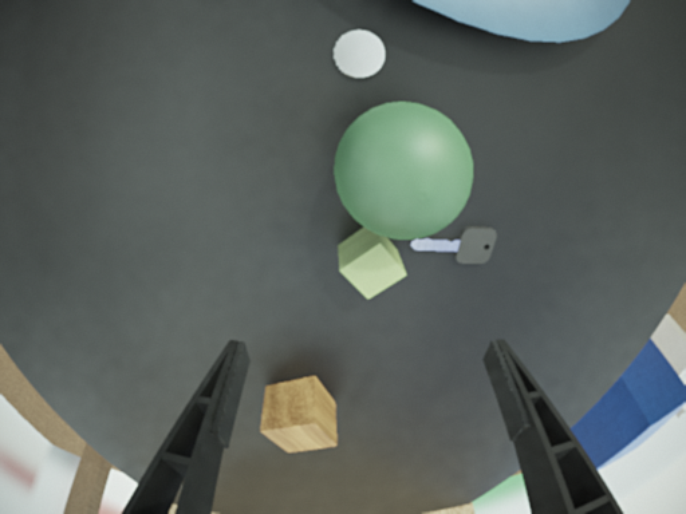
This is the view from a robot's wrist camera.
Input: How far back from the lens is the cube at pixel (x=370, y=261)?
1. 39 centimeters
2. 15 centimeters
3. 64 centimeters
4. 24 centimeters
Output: 2.
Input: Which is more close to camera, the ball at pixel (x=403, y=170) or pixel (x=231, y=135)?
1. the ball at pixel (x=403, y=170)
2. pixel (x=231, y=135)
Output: 1.
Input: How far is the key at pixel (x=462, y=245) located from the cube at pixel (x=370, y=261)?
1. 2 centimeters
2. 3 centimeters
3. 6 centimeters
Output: 3.
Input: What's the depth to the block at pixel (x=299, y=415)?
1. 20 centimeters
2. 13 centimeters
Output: 1.
